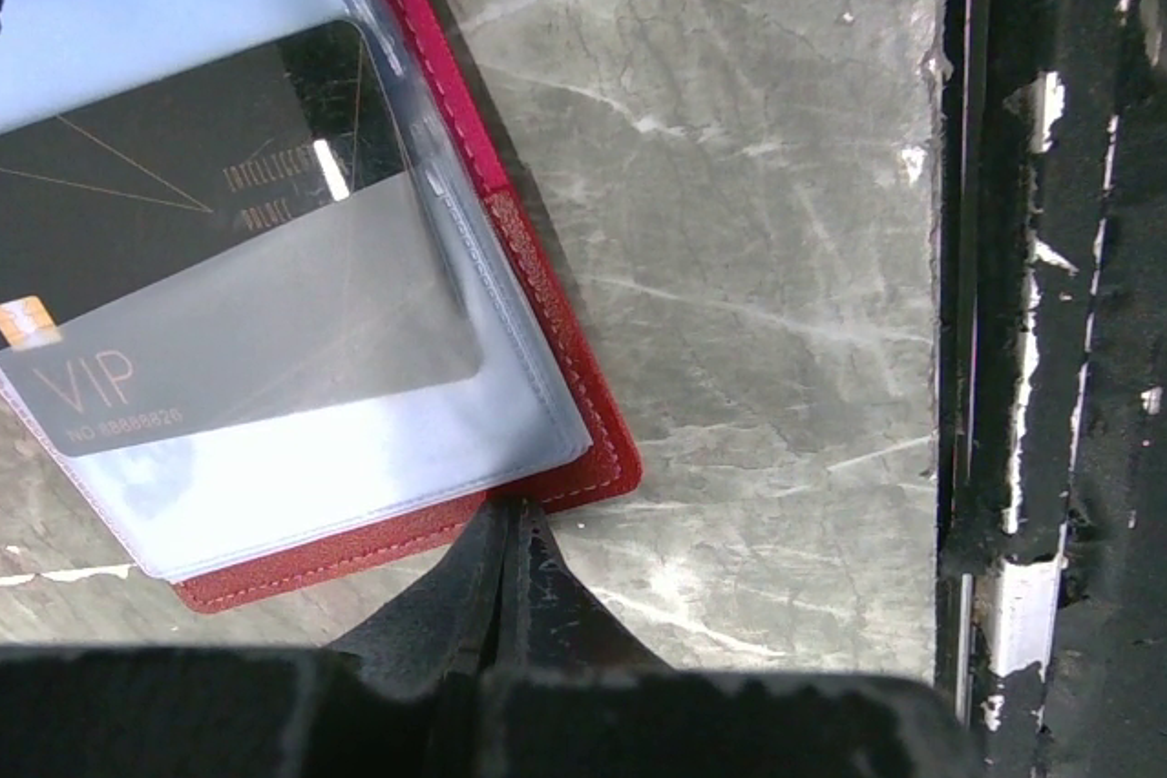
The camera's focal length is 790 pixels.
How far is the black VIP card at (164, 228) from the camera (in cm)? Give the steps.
True size ≈ 5.4 cm
Edge pixels: (120, 95), (231, 424)
Apparent size = √((231 − 120)² + (424 − 95)²) = 347 px
Distance = focal length × true size ÷ apparent size = 790 × 5.4 ÷ 347 = 12.3 cm
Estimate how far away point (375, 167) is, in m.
0.114
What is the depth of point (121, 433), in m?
0.141
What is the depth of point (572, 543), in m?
0.154
